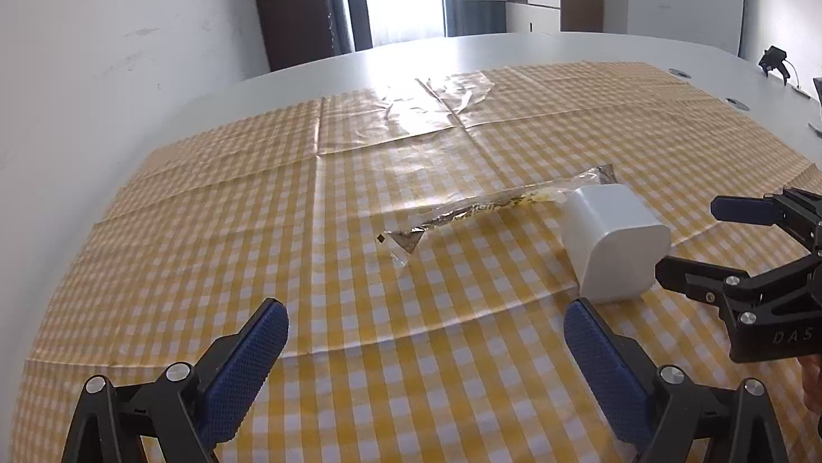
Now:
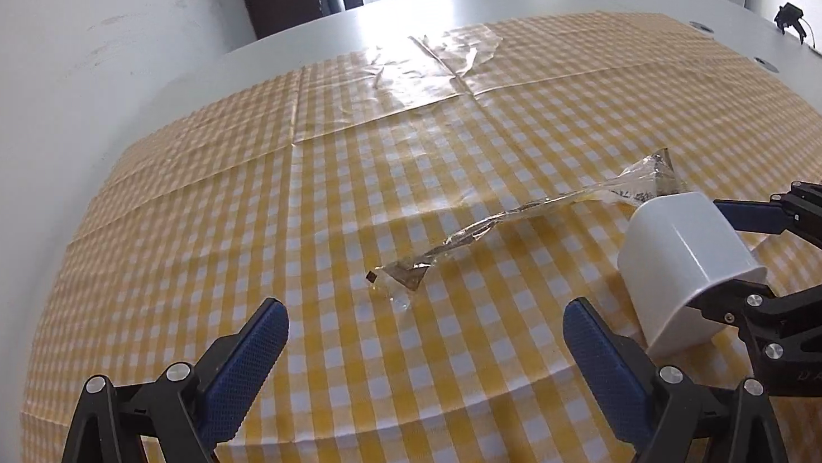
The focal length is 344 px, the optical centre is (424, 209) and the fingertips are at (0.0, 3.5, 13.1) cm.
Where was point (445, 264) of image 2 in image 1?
[434, 237]
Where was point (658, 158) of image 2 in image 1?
[601, 170]
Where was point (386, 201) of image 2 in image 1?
[392, 197]
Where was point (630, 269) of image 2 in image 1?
[568, 239]
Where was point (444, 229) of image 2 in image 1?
[434, 214]
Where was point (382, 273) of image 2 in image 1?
[389, 237]
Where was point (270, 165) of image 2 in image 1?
[298, 170]
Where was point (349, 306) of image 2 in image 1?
[361, 263]
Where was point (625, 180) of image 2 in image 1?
[569, 183]
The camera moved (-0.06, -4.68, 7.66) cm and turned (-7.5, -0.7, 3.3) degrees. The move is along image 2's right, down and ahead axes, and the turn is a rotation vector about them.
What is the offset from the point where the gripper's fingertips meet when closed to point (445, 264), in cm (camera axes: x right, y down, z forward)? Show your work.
In image 1: (434, 237)
Lens distortion: small
Corrected for the turn = (434, 237) rotated by (7.5, 0.7, -3.3) degrees = (438, 191)
Shift in y = 191 - 264 = -73 px
Pixels from centre = 191 - 209 = -18 px
Depth = (focal length * move down - pixels from centre * move ahead) / shift = (344 * (-4.68) - (-18) * 7.66) / (-73) = (-1609.92 - (-137.88)) / (-73) = -1472.04 / (-73) = 20.2 cm
Right of the camera = (x - centre x) * depth / focal length = (445 - 424) * 20.2 / 344 = 1.2 cm
Down from the camera = (y - centre y) * depth / focal length = (264 - 209) * 20.2 / 344 = 3.2 cm
Offset = (right, down, depth) - fingertips = (1.2, 3.2, 20.2) - (0.0, 3.5, 13.1) = (1.2, -0.3, 7.1) cm
Between the fingers? no
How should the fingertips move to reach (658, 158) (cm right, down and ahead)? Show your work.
In image 1: (601, 170)
Lens distortion: too large to triangulate
Depth by eye ≈ 20.4 cm
Right of the camera ≈ 16.8 cm
Down from the camera ≈ -3.6 cm
Offset = (right, down, depth) - fingertips = (16.8, -3.6, 20.4) - (0.0, 3.5, 13.1) = (16.8, -7.1, 7.3) cm
Between the fingers? no
